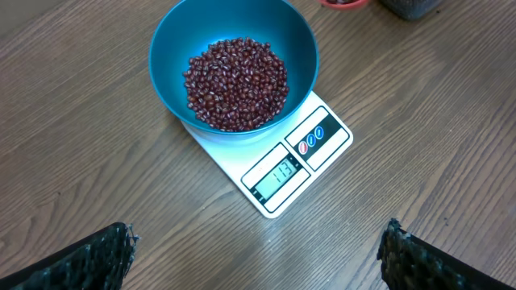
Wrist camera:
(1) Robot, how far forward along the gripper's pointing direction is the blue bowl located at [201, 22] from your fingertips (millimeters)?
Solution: 261 millimeters
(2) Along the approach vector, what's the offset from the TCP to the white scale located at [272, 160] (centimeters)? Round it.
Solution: 20 centimeters
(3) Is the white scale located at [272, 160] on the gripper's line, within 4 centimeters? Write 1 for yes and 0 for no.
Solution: 0
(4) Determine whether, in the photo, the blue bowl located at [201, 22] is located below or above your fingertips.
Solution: above
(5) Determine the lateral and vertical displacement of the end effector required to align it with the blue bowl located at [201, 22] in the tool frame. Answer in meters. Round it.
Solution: 0.07 meters left, then 0.07 meters up
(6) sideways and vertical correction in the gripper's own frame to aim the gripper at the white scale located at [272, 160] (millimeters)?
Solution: 16 millimeters right, then 81 millimeters down
